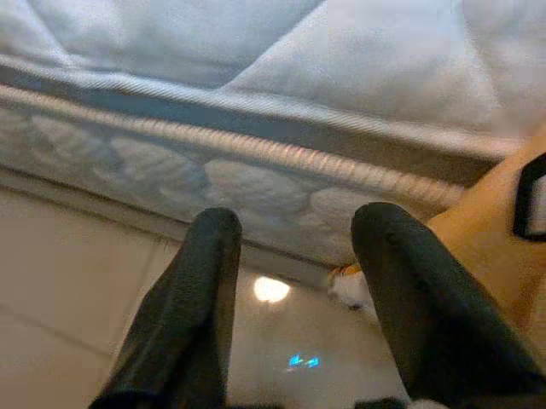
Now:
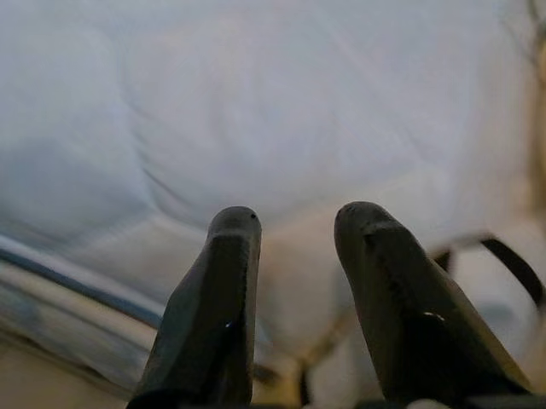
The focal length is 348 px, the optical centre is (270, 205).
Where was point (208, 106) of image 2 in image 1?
out of view
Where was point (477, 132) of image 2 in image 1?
out of view
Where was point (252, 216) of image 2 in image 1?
on the gripper
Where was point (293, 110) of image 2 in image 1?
out of view
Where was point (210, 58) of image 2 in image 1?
out of view
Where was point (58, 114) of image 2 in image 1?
out of view
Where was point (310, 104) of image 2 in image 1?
out of view
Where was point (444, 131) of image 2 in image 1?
out of view
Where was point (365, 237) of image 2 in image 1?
on the gripper
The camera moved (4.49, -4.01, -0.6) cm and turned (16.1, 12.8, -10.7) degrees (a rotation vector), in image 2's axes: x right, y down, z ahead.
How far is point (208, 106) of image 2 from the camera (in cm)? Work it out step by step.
In image 1: out of view, so can't triangulate
Depth ≈ 14.7 cm
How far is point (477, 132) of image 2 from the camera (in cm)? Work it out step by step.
In image 1: out of view, so can't triangulate
Depth ≈ 14.5 cm
